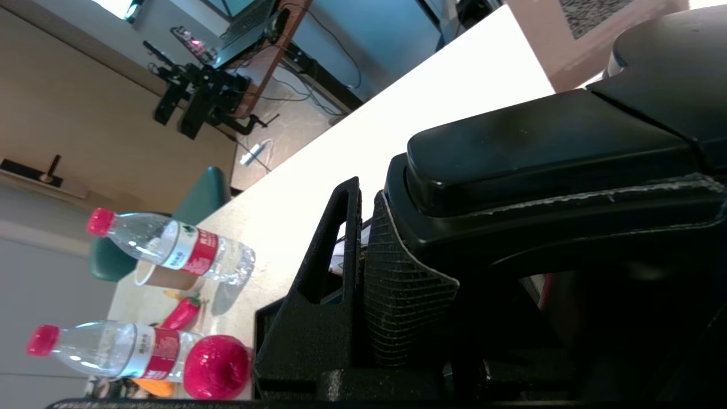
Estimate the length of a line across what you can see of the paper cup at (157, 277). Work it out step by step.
Physical size: about 10.0 cm
Opposite edges: (135, 272), (193, 286)
Size in pixels = sqrt((193 - 135)^2 + (286 - 272)^2) = 60 px
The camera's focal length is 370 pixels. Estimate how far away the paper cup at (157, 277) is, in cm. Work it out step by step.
Depth = focal length * physical size / size in pixels = 370 * 10.0 / 60 = 61.7 cm
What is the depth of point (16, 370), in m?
1.466
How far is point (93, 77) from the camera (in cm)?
228.8
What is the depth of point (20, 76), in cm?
197.4
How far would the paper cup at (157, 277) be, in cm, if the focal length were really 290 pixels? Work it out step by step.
Depth = focal length * physical size / size in pixels = 290 * 10.0 / 60 = 48.3 cm
